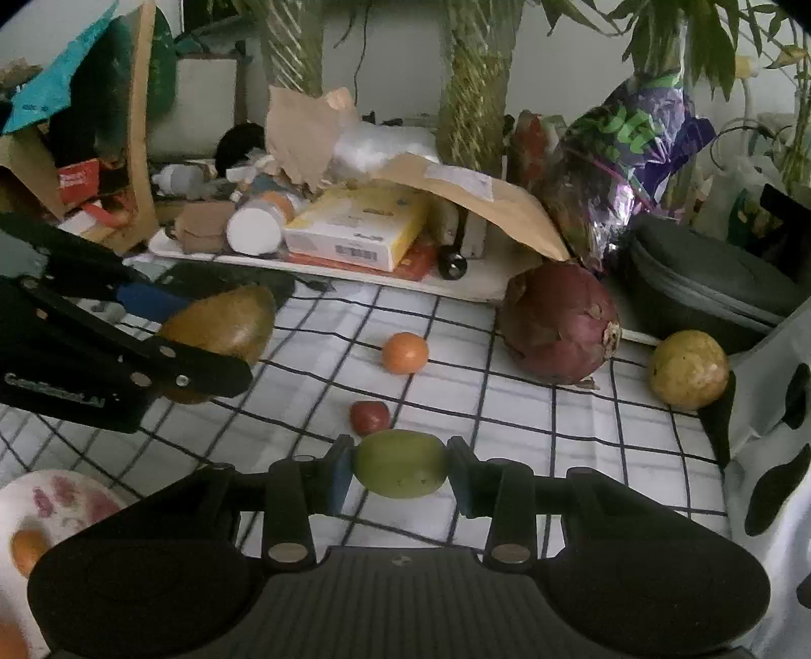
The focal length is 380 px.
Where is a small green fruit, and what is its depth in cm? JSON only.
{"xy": [401, 464], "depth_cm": 12.8}
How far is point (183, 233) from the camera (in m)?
0.339
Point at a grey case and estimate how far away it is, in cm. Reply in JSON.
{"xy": [710, 284], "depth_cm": 20.2}
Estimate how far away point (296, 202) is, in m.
0.357
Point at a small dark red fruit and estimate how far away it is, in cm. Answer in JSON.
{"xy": [370, 416], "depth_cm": 20.3}
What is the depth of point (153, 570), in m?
0.044
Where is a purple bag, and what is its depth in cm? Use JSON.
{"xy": [634, 152], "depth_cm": 24.1}
